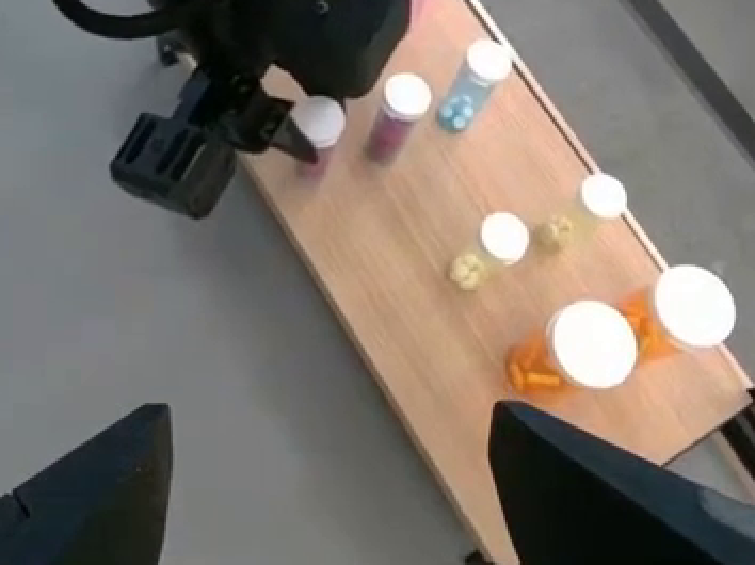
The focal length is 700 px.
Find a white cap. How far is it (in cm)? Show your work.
Location: (692, 295)
Opposite edges: (661, 274), (725, 337)
Apparent span = sqrt((725 - 661)^2 + (337 - 274)^2) = 90 px
True span ≈ 4.4 cm
Depth = focal length * true span / apparent span = 700 * 4.4 / 90 = 34.2 cm
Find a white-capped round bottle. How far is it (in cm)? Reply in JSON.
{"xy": [502, 244], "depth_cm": 36.3}
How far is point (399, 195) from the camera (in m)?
0.43
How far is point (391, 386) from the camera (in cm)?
40.0
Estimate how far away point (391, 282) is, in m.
0.42
